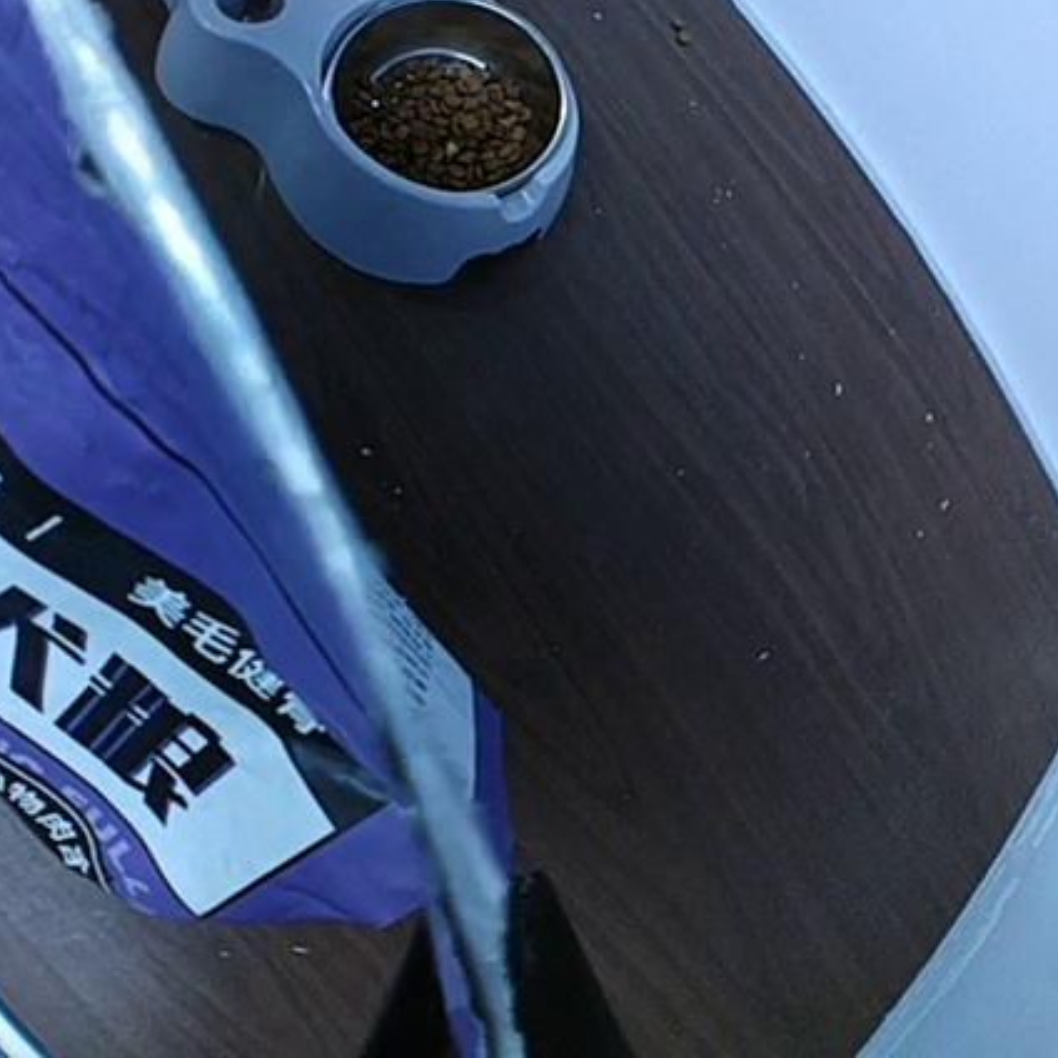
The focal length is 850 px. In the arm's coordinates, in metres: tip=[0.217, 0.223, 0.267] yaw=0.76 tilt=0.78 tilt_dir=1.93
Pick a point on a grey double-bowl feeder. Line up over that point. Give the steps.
Grey double-bowl feeder: at (280, 36)
Going straight down, the gripper lands at: (265, 760)
Error right in the picture ~ -0.023 m
Error up in the picture ~ 0.310 m
Picture right, in the arm's axes = (cos(yaw), sin(yaw)) = (cos(0.76), sin(0.76)) = (0.725, 0.689)
Picture up, in the arm's axes = (-sin(yaw), cos(yaw)) = (-0.689, 0.725)
Move = error right * picture right + error up * picture up = -0.023 * (0.725, 0.689) + 0.310 * (-0.689, 0.725) = (-0.230, 0.209) m
New position = tip + move = (0.217, 0.223) + (-0.230, 0.209) = (-0.013, 0.432) m
Distance to move = sqrt((-0.230)**2 + 0.209**2) = 0.311 m
Already lined up (within 0.02 m)? 0.311 >= 0.02, so no
